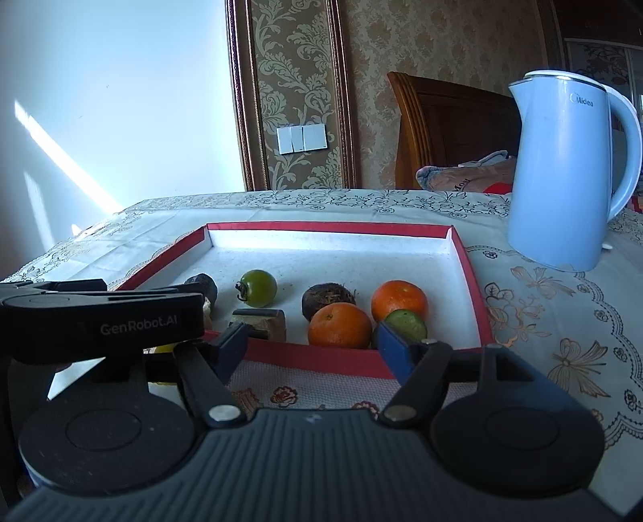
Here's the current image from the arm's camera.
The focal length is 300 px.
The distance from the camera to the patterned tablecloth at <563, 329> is 181 mm.
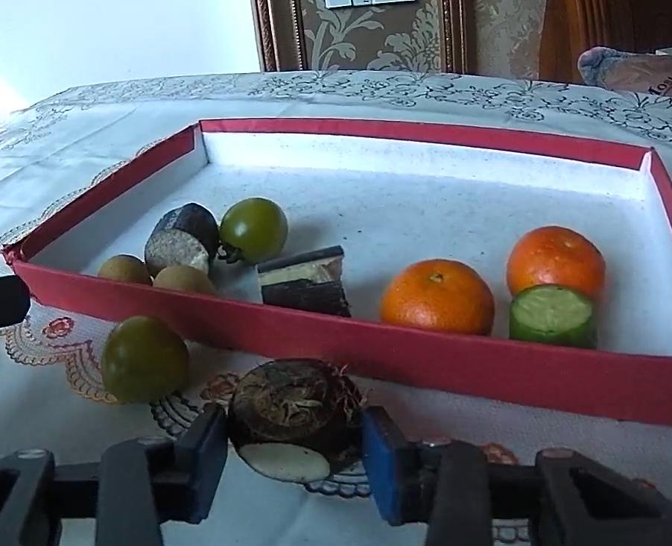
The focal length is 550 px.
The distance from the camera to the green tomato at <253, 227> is 265 mm.
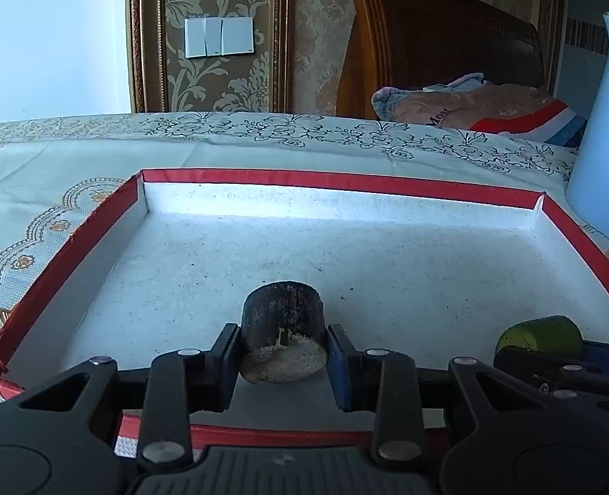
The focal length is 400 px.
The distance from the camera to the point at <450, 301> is 220 mm.
